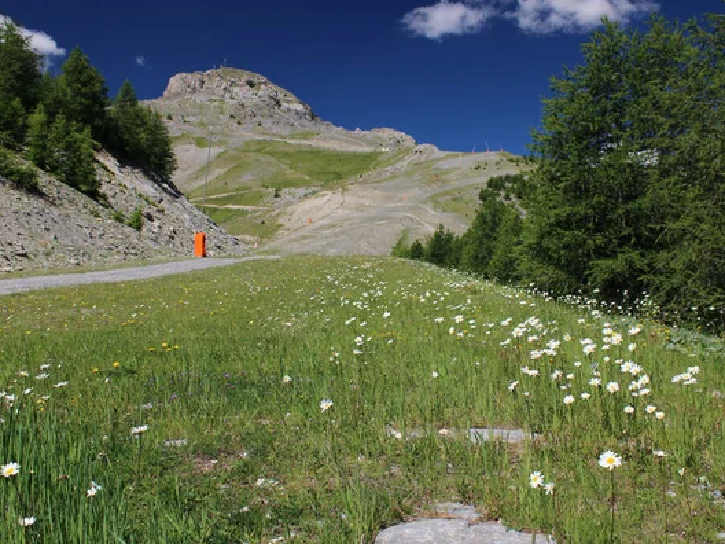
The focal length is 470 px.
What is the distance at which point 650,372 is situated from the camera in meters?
4.98

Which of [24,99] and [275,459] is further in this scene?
[24,99]

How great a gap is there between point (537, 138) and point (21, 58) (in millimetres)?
59350

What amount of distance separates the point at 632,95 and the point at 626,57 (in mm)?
1626

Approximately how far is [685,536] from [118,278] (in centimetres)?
2644

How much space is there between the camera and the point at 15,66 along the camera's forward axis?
51858 mm

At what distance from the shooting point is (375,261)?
3364cm

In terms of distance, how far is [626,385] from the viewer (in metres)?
4.57

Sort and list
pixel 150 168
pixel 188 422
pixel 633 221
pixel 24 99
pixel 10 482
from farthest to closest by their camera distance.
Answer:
pixel 150 168 → pixel 24 99 → pixel 633 221 → pixel 188 422 → pixel 10 482

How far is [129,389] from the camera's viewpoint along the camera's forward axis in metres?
5.36

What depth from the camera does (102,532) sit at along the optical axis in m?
2.38

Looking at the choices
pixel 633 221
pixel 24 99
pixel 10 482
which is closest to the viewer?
pixel 10 482

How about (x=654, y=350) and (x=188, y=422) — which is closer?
(x=188, y=422)

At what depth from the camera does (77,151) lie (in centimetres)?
4456

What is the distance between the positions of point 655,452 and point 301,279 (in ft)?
61.8

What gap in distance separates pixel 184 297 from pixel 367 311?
25.8ft

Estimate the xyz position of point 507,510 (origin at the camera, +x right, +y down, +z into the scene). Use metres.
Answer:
(0.88, 1.44, 2.81)

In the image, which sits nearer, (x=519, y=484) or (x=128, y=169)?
(x=519, y=484)

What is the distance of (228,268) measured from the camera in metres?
30.3

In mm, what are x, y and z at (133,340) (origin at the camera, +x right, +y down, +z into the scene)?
(-4202, 1252, 8692)

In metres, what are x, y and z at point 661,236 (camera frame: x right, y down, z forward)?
(9.92, -1.16, 15.26)

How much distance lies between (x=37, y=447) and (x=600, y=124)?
66.0 ft

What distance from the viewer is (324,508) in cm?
292
